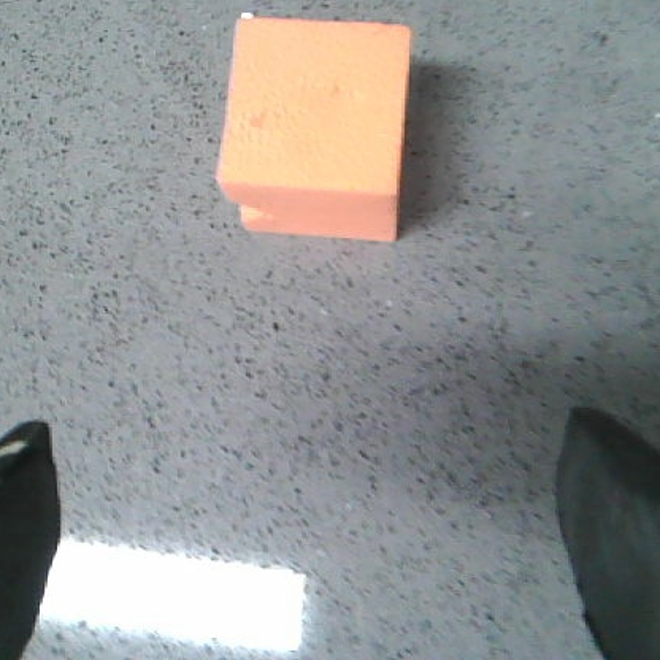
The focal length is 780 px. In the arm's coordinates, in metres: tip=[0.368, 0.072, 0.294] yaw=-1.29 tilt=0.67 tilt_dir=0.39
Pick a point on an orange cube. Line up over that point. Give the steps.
Orange cube: at (316, 105)
Going straight down, the gripper lands at: (368, 493)
Error right in the picture ≈ -0.010 m
Error up in the picture ≈ 0.121 m
Picture right, in the arm's axes = (cos(yaw), sin(yaw)) = (cos(-1.29), sin(-1.29)) = (0.277, -0.961)
Picture up, in the arm's axes = (-sin(yaw), cos(yaw)) = (0.961, 0.277)
Move = error right * picture right + error up * picture up = -0.010 * (0.277, -0.961) + 0.121 * (0.961, 0.277) = (0.114, 0.043) m
New position = tip + move = (0.368, 0.072) + (0.114, 0.043) = (0.482, 0.115) m
Distance to move = sqrt(0.114^2 + 0.043^2) = 0.122 m
Lined up already (within 0.02 m)? 0.122 >= 0.02, so no
